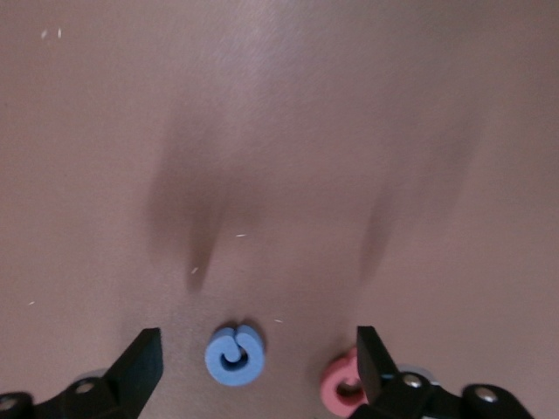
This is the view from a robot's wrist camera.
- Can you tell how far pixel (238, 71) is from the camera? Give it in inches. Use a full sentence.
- The depth at pixel (238, 71) is 6.4in.
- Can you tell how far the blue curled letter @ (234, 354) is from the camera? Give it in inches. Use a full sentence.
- The depth at the blue curled letter @ (234, 354) is 7.1in.
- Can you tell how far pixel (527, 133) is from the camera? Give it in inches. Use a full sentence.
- The depth at pixel (527, 133) is 6.9in.
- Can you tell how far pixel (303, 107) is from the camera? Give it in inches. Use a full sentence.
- The depth at pixel (303, 107) is 6.6in.
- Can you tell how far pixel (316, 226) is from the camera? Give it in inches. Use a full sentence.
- The depth at pixel (316, 226) is 7.0in.
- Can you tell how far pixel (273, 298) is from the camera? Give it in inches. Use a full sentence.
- The depth at pixel (273, 298) is 7.3in.
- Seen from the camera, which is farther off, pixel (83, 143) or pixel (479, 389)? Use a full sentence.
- Between pixel (479, 389) and pixel (83, 143), the one that lies farther from the camera is pixel (83, 143).
